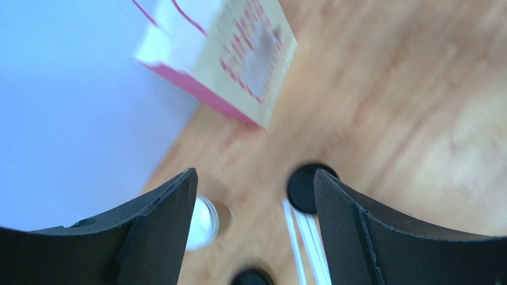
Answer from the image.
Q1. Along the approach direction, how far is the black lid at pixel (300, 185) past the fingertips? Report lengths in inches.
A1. Approximately 5.2 in.

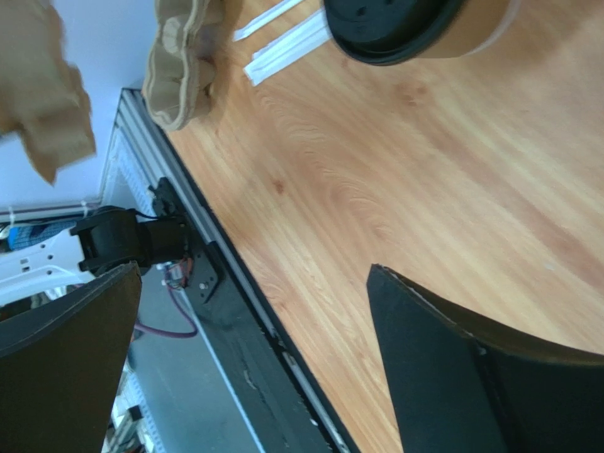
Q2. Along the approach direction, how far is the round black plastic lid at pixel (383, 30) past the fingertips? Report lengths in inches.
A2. Approximately 4.8 in.

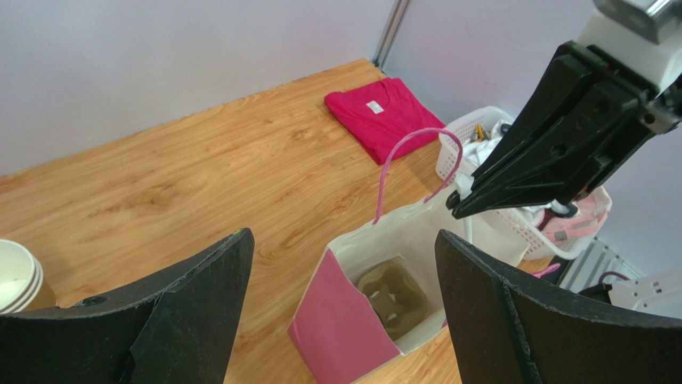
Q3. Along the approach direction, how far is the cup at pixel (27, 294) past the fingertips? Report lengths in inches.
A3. Approximately 2.7 in.

